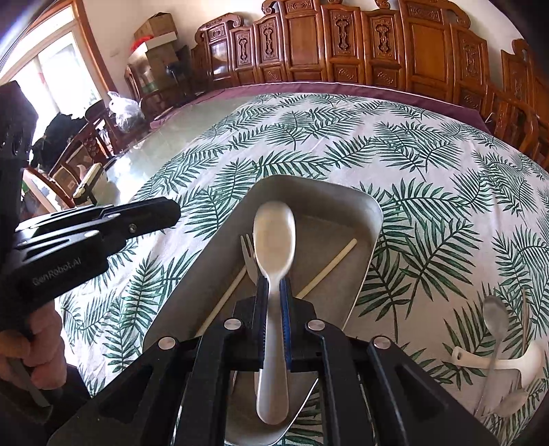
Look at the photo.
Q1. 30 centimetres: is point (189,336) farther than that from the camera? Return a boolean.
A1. False

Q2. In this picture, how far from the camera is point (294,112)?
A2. About 42.5 centimetres.

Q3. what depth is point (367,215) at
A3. About 16.9 centimetres.

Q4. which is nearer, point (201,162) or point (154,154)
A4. Point (201,162).

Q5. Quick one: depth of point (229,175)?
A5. About 31.1 centimetres.

